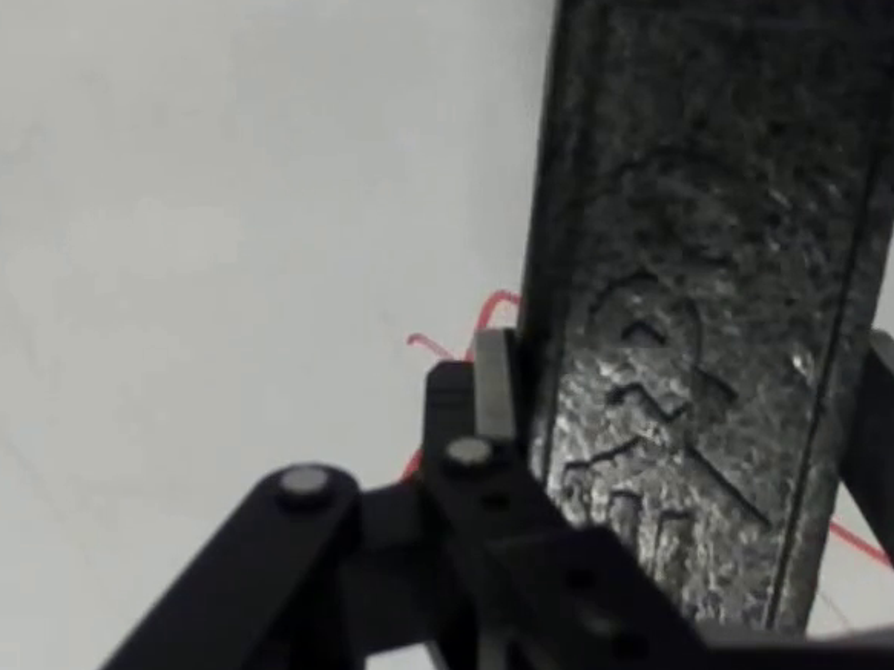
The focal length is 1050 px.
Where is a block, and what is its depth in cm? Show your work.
Pixel: (724, 279)
Endpoints: (526, 264), (874, 307)
Size in pixels = sqrt((874 - 526)^2 + (307 - 264)^2) = 351 px
Real size: about 5.0 cm
Distance from the camera = focal length * real size / size in pixels = 1050 * 5.0 / 351 = 15.0 cm
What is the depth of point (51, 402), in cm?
25.7
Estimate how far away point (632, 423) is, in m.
0.16
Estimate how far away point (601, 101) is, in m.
0.15
